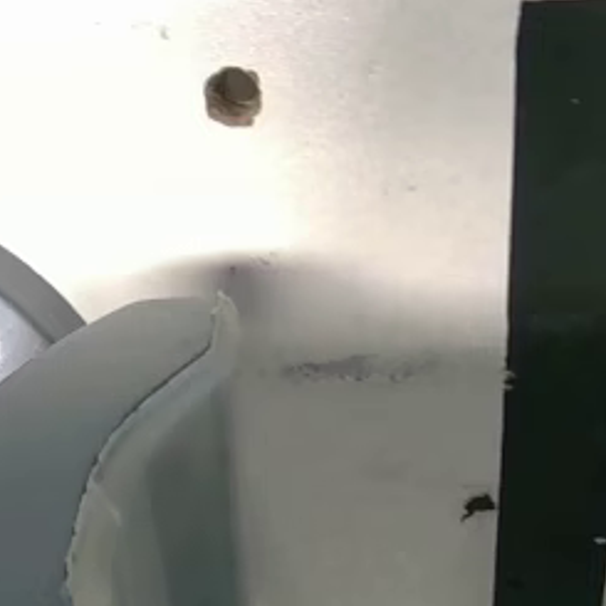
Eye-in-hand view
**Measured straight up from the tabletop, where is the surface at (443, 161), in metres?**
0.000

